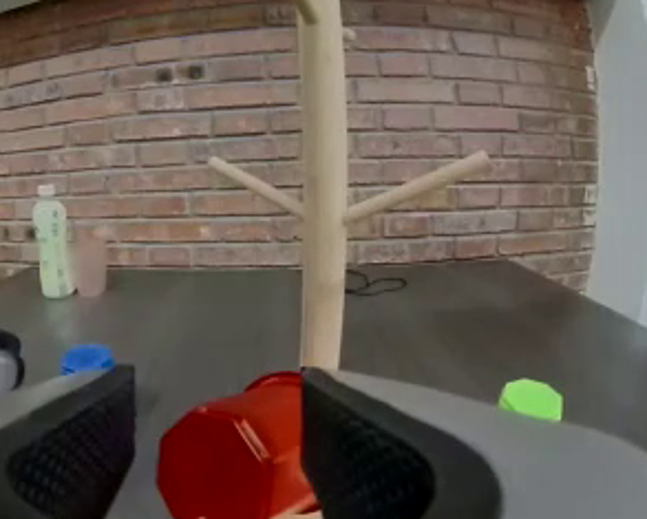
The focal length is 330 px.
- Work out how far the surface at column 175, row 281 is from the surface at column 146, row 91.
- Taking depth into account, the surface at column 175, row 281 and the surface at column 146, row 91 are 429 mm apart.
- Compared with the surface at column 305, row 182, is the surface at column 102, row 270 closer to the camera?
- No
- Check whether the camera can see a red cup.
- Yes
